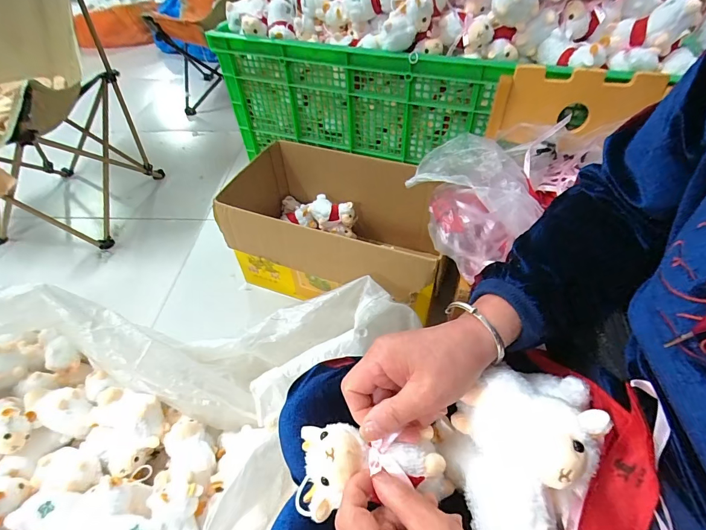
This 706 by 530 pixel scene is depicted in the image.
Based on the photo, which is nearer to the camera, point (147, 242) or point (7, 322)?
point (7, 322)

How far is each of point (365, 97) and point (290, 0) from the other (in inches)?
10.31

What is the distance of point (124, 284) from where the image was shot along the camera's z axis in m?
1.111

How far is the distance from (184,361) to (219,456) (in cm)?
17.8

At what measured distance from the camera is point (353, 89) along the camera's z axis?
0.814 metres

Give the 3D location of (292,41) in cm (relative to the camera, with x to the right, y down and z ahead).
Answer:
(-13.2, -48.7, 78.6)

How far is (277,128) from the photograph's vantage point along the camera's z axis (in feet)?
3.186

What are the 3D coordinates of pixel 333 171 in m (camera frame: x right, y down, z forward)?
(-0.052, -0.248, 0.959)

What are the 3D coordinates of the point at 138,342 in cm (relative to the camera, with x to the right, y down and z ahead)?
(-34.6, 12.5, 58.4)

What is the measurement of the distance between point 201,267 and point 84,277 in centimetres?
33.9

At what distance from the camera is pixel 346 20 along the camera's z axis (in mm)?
771

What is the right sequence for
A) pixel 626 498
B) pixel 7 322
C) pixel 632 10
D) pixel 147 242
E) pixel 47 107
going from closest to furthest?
1. pixel 626 498
2. pixel 7 322
3. pixel 632 10
4. pixel 47 107
5. pixel 147 242

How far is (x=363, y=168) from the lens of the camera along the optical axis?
36.33 inches

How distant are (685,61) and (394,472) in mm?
793

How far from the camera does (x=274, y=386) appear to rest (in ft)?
1.842

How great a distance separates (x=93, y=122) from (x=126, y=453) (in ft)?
3.720

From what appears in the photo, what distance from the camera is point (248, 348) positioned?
0.632 meters

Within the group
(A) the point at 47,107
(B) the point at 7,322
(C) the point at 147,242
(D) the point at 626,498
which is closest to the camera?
(D) the point at 626,498

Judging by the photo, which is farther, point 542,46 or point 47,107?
point 47,107

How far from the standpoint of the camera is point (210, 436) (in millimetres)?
658

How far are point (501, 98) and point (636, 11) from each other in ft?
0.948

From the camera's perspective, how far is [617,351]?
12.90 inches
